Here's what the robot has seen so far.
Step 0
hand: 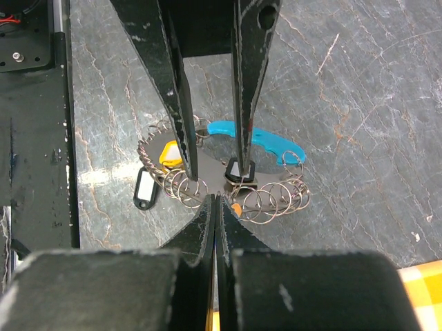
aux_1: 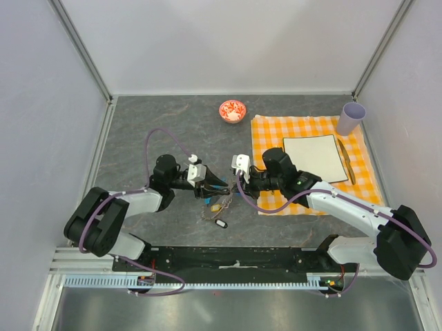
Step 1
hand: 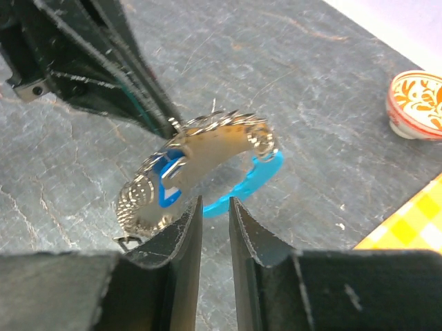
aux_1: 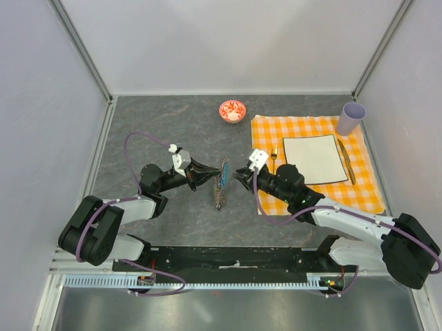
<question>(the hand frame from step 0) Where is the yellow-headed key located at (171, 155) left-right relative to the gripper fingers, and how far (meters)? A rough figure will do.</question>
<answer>Left: 0.04 m</answer>
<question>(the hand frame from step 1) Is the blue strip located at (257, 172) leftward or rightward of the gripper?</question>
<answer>Right</answer>
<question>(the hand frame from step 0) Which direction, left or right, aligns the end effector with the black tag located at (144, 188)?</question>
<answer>Left</answer>
